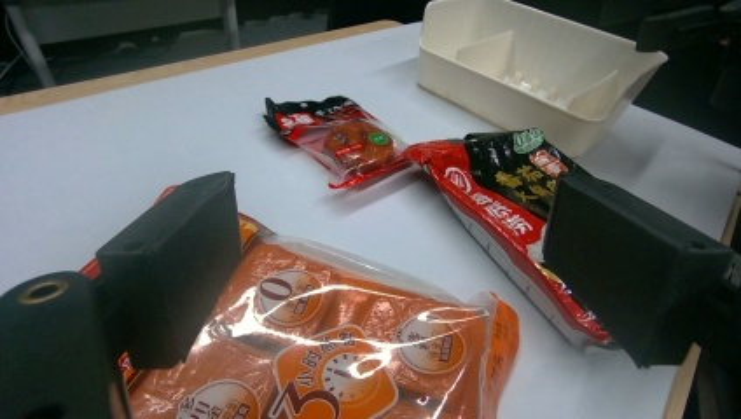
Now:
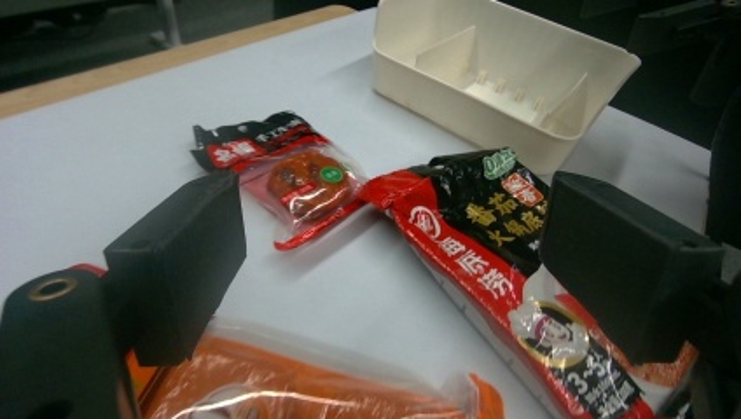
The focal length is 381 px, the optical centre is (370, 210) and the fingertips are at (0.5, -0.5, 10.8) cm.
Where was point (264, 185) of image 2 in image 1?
[322, 143]
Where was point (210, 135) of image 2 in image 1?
[277, 107]
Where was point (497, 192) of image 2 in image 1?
[524, 165]
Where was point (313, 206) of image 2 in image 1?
[362, 161]
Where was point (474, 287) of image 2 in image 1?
[499, 226]
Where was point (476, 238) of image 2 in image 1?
[502, 194]
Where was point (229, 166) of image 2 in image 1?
[293, 130]
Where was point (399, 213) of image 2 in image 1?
[435, 168]
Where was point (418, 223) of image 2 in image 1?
[451, 179]
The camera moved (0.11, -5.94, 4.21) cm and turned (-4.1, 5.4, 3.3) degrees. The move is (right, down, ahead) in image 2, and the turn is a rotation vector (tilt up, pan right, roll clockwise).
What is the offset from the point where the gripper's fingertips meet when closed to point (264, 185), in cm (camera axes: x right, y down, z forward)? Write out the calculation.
Same point in image 1: (322, 143)
Lens distortion: small
Corrected for the turn = (322, 143) rotated by (4.1, -5.4, -3.3) degrees = (279, 117)
Shift in y = 117 - 185 = -68 px
Pixels from centre = 117 - 210 = -93 px
Depth = (focal length × move down - pixels from centre × move ahead) / shift = (381 × (-5.94) - (-93) × 4.21) / (-68) = (-2263.14 - (-391.53)) / (-68) = -1871.61 / (-68) = 27.5 cm
Right of the camera = (x - centre x) × depth / focal length = (264 - 370) × 27.5 / 381 = -7.7 cm
Down from the camera = (y - centre y) × depth / focal length = (185 - 210) × 27.5 / 381 = -1.8 cm
Offset = (right, down, depth) - fingertips = (-7.7, -1.8, 27.5) - (0.5, -0.5, 10.8) = (-8.2, -1.3, 16.7) cm
Between the fingers? no
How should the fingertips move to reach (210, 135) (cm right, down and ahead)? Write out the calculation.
Same point in image 1: (277, 107)
Lens distortion: small
Corrected for the turn = (277, 107) rotated by (4.1, -5.4, -3.3) degrees = (228, 81)
Shift in y = 81 - 135 = -54 px
Pixels from centre = 81 - 210 = -129 px
Depth = (focal length × move down - pixels from centre × move ahead) / shift = (381 × (-5.94) - (-129) × 4.21) / (-54) = (-2263.14 - (-543.09)) / (-54) = -1720.05 / (-54) = 31.9 cm
Right of the camera = (x - centre x) × depth / focal length = (210 - 370) × 31.9 / 381 = -13.4 cm
Down from the camera = (y - centre y) × depth / focal length = (135 - 210) × 31.9 / 381 = -6.3 cm
Offset = (right, down, depth) - fingertips = (-13.4, -6.3, 31.9) - (0.5, -0.5, 10.8) = (-13.9, -5.8, 21.1) cm
Between the fingers? no
